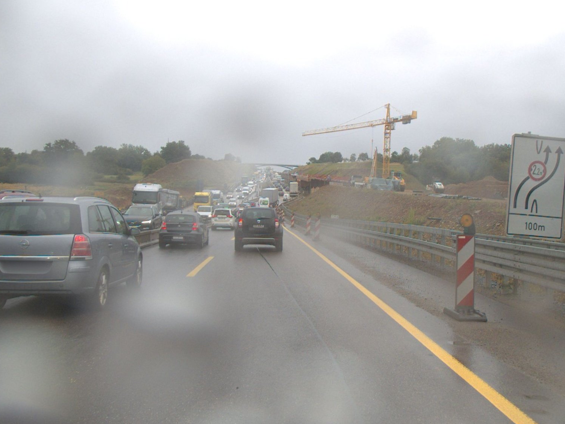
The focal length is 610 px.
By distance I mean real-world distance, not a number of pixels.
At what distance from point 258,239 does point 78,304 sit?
13992 mm

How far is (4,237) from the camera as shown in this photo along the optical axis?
25.2ft

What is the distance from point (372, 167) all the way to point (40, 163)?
4.73 meters

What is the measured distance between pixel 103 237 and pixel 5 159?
1526 mm

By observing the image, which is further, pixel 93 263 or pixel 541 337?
pixel 541 337

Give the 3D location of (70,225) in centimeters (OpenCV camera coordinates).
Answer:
(-274, 16, 784)

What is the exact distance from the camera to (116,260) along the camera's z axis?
788 cm

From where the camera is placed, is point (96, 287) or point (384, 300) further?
point (384, 300)

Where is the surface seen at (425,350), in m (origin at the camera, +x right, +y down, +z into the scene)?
(2.14, 1.97, 9.07)

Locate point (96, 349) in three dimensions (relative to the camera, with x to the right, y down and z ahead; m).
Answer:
(-2.36, 1.66, 7.71)

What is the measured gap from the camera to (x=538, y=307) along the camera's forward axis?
10.4 m

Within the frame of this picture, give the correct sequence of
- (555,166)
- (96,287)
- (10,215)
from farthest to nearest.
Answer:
(555,166) → (96,287) → (10,215)

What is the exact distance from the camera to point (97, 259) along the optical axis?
26.6ft

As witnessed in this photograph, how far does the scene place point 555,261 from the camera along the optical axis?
1002 cm

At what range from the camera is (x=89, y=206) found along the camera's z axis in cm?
790

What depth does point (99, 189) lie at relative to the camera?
7832 millimetres

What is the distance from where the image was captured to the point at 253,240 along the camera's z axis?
71.6ft

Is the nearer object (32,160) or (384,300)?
(32,160)

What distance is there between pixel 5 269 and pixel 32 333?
82cm

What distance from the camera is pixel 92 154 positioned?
25.7 ft

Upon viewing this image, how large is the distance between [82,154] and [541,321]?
676 cm

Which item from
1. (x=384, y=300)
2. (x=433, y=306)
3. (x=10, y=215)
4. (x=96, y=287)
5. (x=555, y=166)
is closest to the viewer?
(x=10, y=215)

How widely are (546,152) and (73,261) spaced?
9515 millimetres
